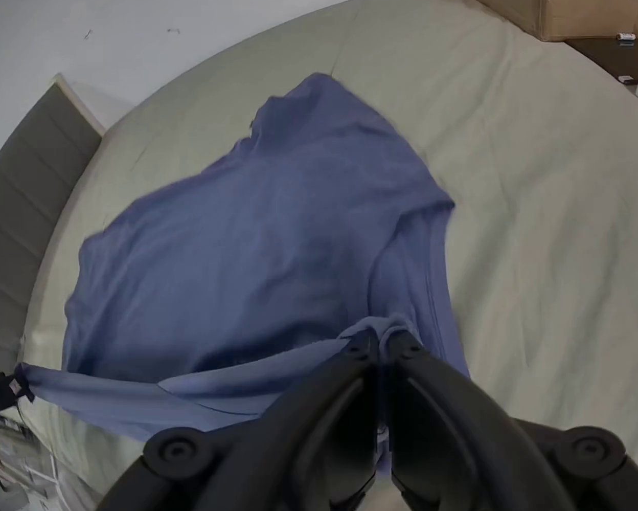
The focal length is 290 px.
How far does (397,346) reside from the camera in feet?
0.30

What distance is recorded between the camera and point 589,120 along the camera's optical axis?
205 millimetres

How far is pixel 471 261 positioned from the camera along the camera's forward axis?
0.691ft

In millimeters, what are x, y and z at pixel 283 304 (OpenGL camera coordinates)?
(-32, -43, -258)

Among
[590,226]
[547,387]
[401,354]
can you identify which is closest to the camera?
[401,354]

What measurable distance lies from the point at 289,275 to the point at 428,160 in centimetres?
18.0

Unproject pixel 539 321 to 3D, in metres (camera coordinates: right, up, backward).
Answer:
(0.157, -0.055, -0.168)

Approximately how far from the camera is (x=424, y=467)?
7.1 cm

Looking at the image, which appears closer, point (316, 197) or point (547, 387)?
point (547, 387)

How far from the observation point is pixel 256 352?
24.8 cm

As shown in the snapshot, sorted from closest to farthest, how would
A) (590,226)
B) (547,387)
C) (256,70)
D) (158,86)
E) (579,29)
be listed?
1. (547,387)
2. (590,226)
3. (579,29)
4. (256,70)
5. (158,86)

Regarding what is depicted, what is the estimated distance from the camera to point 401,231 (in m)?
0.24

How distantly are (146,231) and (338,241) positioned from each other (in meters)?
0.32

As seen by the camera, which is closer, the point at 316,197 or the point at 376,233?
the point at 376,233

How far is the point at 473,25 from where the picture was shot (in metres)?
0.37

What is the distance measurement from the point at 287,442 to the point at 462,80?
42.1cm

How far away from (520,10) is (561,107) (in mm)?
300

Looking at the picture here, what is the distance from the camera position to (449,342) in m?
0.19

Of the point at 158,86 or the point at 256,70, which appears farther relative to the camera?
the point at 158,86

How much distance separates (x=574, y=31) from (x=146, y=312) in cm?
80.7

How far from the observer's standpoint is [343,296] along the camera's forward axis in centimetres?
24.1

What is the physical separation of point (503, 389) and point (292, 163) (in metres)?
0.31

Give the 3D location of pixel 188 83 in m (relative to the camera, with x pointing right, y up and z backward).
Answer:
(-0.434, 0.503, -0.749)
